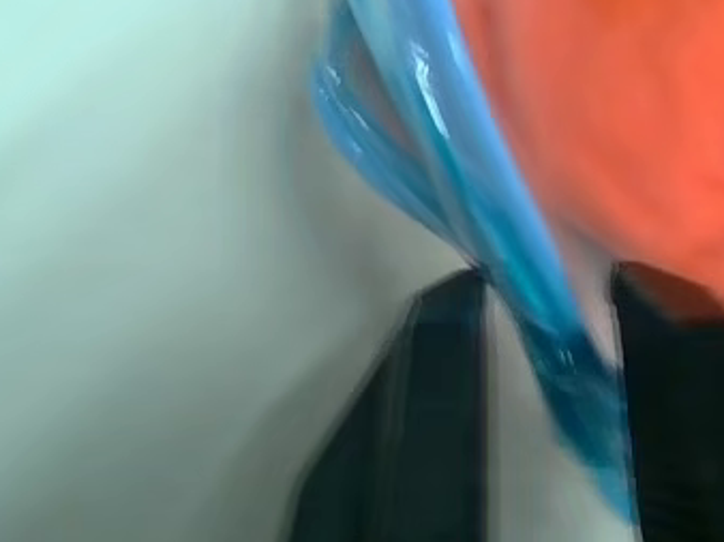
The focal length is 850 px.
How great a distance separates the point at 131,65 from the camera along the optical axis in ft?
0.448

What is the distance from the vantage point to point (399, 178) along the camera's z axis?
109 millimetres

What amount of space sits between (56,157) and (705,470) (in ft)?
0.328

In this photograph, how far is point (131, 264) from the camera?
12.1 cm

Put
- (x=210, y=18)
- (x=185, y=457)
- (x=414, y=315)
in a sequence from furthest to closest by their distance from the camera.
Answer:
(x=210, y=18), (x=185, y=457), (x=414, y=315)

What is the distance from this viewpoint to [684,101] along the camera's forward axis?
5.17 inches

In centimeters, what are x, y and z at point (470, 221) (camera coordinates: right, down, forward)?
(1.2, -0.5, 9.2)

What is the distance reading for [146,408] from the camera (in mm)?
112

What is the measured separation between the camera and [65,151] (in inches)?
5.06

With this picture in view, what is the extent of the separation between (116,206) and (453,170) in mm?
55

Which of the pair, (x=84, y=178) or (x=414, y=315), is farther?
(x=84, y=178)

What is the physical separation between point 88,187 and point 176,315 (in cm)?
2.4

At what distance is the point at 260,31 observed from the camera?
14.2 cm

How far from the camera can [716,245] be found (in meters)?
0.124

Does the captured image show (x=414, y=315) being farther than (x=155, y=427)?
No

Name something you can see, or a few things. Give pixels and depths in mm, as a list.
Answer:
- light blue zipper edging [549,324]: 88 mm

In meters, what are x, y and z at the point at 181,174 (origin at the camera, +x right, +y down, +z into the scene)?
(-0.026, -0.014, 0.128)

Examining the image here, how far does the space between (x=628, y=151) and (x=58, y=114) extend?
0.283ft
